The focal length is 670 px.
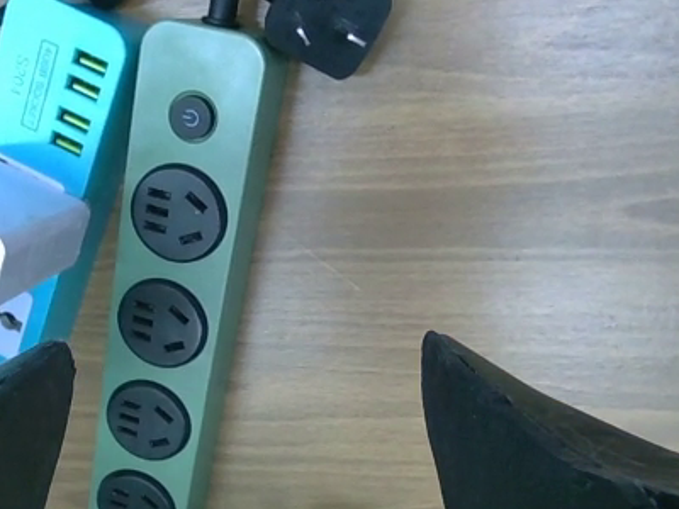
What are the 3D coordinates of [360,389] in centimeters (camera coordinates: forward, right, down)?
(28.1, 0.8, 5.6)

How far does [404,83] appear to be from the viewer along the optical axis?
0.799 ft

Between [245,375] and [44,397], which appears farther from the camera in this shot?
[245,375]

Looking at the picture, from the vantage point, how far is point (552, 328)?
0.262m

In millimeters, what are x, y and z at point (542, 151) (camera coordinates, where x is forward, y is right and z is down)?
(244, 70, -36)

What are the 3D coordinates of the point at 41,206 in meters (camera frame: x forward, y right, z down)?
(0.221, -0.102, -0.017)

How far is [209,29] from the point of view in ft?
0.719

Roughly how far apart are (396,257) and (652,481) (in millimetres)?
191

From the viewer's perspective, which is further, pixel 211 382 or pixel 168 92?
pixel 211 382

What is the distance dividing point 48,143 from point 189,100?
5.7 cm

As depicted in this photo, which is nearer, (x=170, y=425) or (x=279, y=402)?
(x=170, y=425)

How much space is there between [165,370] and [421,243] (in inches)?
4.39

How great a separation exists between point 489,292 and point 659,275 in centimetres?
5.8

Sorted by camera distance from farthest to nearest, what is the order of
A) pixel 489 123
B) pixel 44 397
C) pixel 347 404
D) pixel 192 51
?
pixel 347 404
pixel 489 123
pixel 192 51
pixel 44 397

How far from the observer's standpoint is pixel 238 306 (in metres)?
0.269

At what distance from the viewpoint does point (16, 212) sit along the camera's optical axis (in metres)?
0.209

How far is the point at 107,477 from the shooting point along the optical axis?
278mm

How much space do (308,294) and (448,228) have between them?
0.061 meters

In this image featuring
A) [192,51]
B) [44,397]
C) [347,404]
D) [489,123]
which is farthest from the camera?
[347,404]

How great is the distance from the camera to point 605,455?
0.085 metres

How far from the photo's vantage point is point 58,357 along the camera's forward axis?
0.139m

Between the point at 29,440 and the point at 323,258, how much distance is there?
15.9 cm

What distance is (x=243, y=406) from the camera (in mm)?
292
